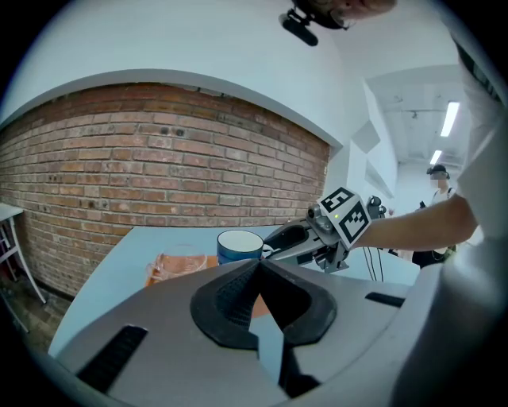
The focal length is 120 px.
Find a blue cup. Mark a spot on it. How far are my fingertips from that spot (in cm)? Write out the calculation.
Where the fingertips would meet: at (264, 257), depth ~ 11.0 cm
Blue cup: at (235, 245), depth ~ 17.1 cm
Forward = object depth - fingertip depth = 17.1 - 11.0 = 6.1 cm
Right of the fingertips ~ -3.9 cm
Down from the fingertips ~ 1.0 cm
Distance = sqrt(forward**2 + right**2 + down**2) = sqrt(6.1**2 + (-3.9)**2 + 1.0**2) = 7.3 cm
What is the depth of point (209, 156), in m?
0.515
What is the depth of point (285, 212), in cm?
78.2
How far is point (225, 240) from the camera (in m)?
0.179
